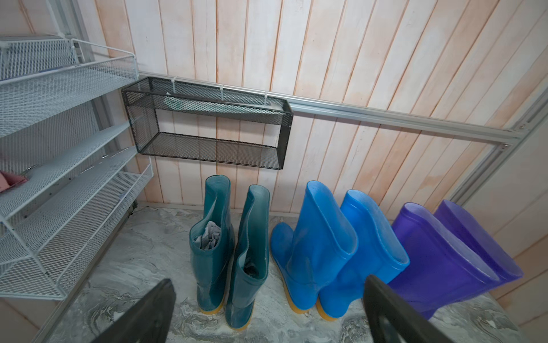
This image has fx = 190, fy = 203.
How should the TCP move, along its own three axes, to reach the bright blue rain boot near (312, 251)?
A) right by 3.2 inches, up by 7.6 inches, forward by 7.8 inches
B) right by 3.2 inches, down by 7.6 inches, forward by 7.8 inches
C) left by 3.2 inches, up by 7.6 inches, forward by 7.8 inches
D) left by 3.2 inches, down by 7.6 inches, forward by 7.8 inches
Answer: B
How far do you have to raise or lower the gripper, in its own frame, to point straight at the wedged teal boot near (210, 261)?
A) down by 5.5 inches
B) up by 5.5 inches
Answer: A
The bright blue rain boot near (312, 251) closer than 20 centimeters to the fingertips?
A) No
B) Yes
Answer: A
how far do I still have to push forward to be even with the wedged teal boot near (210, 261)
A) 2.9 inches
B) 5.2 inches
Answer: B
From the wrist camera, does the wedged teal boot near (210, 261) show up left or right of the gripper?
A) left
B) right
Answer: A
